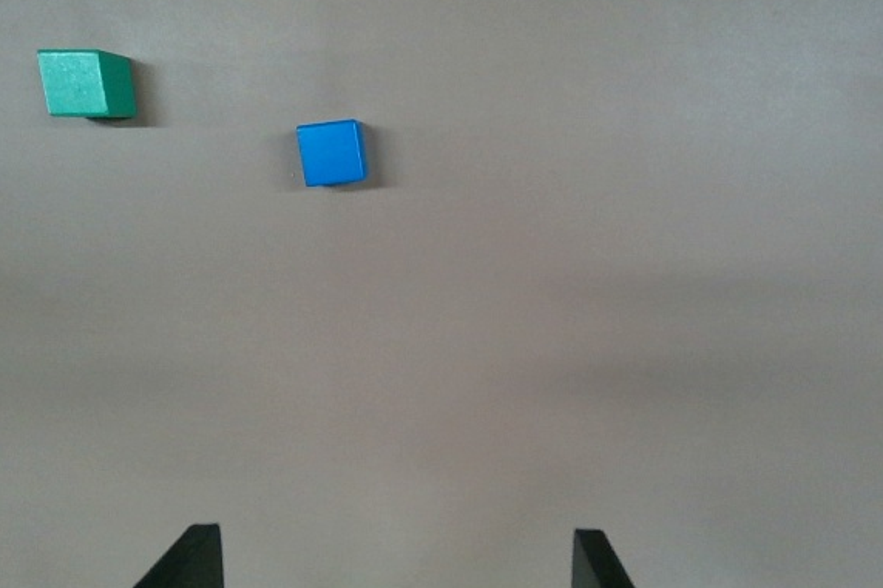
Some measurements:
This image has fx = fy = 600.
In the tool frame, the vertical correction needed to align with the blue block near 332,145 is 16.6 cm up.
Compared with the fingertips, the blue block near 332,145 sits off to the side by 7.5 cm left.
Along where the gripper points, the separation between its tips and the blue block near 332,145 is 33.8 cm.
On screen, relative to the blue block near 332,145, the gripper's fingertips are lower.
